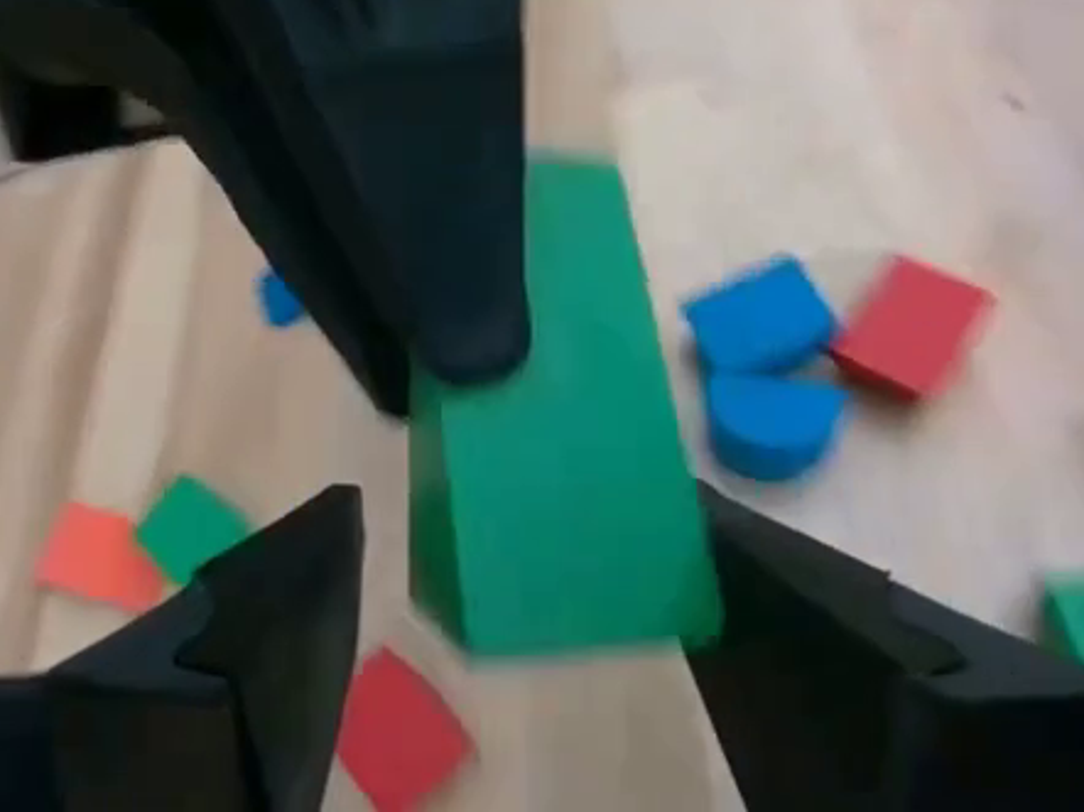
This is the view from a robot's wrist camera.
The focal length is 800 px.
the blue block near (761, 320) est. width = 1.5 in
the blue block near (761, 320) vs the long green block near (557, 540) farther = The blue block
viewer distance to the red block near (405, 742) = 8.7 in
